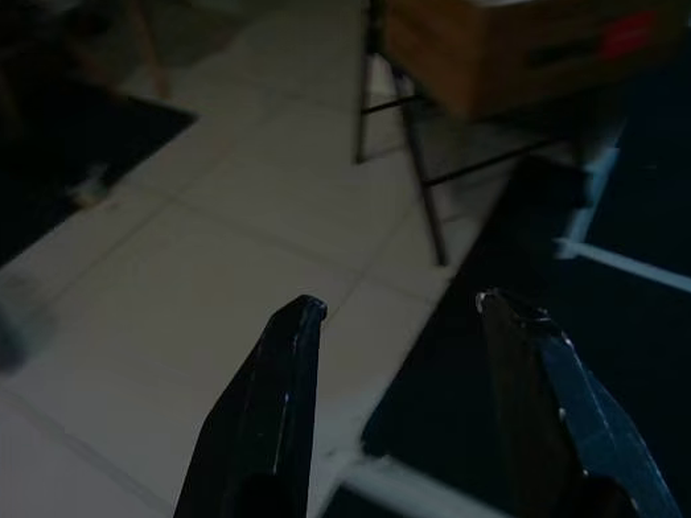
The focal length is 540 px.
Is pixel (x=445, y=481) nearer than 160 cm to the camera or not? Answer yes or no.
yes
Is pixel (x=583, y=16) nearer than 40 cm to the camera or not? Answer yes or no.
no
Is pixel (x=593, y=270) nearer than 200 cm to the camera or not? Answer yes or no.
yes
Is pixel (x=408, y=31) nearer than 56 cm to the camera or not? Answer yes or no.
no
